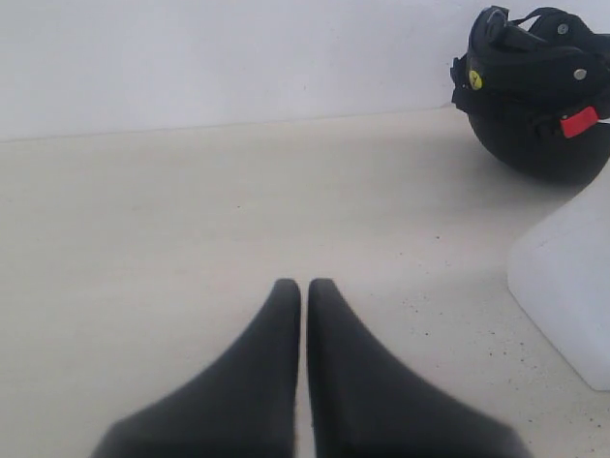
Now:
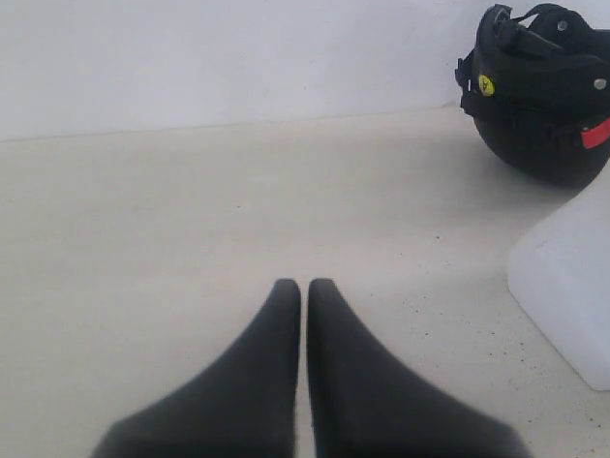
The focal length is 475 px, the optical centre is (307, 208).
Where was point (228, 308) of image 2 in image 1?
[227, 308]
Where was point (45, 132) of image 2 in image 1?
[42, 131]
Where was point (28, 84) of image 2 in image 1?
[25, 83]
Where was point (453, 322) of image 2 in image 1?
[453, 322]
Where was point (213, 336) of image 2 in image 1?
[213, 336]
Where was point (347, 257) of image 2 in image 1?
[346, 256]
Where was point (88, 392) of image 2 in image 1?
[87, 393]
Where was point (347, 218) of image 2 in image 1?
[346, 218]
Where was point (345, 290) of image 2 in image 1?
[344, 289]
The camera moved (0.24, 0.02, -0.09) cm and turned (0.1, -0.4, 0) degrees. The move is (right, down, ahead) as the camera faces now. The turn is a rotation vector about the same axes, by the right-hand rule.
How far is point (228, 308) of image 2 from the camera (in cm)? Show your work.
Same point in image 1: (227, 308)
Lens distortion: small
With the camera's turn undone = (227, 308) rotated by (-0.1, 0.4, 0) degrees = (230, 309)
Disparity in x = 230 - 228 = 2 px, too small to triangulate
Estimated depth ≈ 38.0 cm
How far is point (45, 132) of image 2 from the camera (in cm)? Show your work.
Same point in image 1: (42, 131)
Lens distortion: small
With the camera's turn undone = (42, 131) rotated by (-0.1, 0.4, 0) degrees = (46, 132)
Disparity in x = 46 - 45 = 1 px, too small to triangulate
Estimated depth ≈ 64.0 cm
